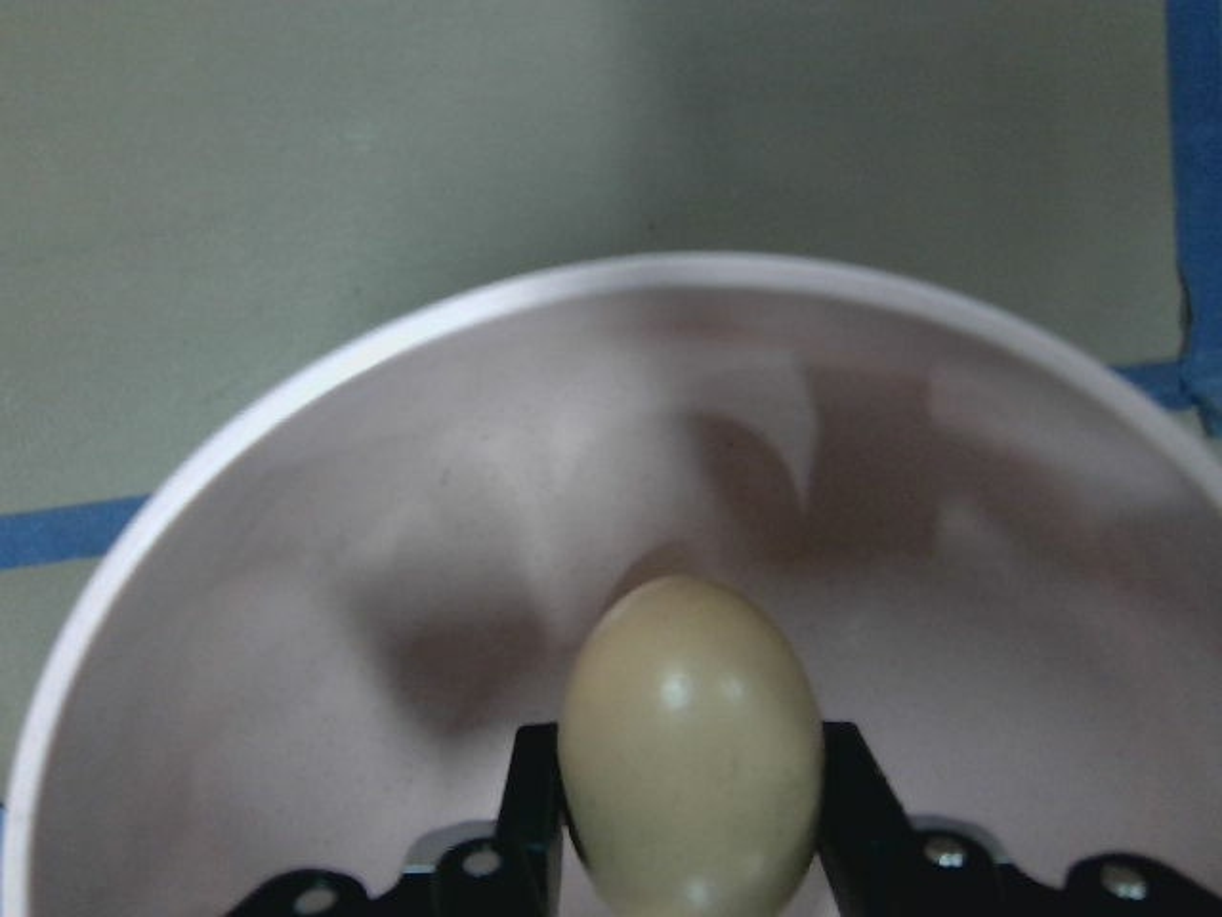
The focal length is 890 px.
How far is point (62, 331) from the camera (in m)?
0.155
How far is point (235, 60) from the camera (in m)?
0.148
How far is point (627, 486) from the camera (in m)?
0.149
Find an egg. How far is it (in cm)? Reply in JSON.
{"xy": [690, 749], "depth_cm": 12.7}
